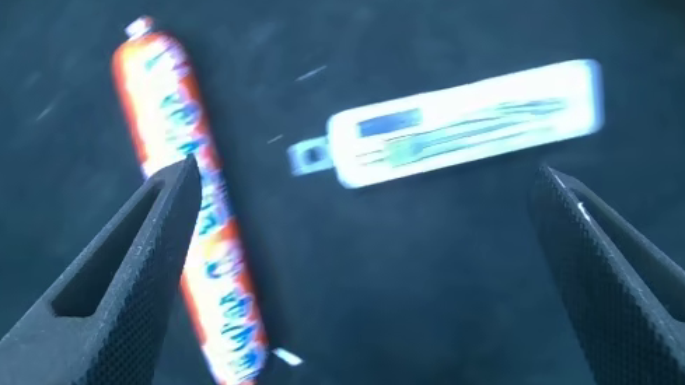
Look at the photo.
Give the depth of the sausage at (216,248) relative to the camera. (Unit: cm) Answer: ~20.3 cm.
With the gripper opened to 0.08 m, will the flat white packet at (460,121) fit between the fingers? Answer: Yes.
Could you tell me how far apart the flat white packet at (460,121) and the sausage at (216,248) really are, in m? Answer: ~0.128 m.
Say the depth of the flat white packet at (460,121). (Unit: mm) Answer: ~217 mm.
